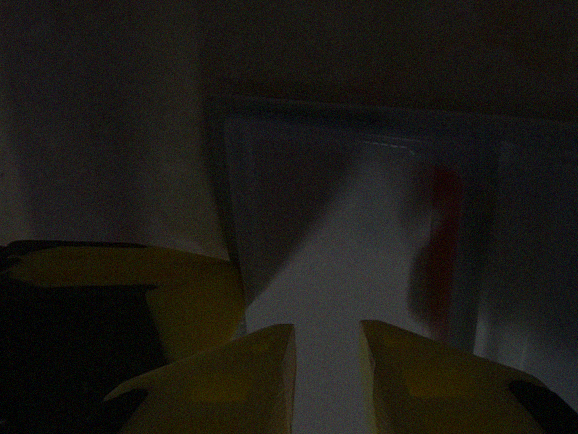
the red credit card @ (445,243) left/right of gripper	right
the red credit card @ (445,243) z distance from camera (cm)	8
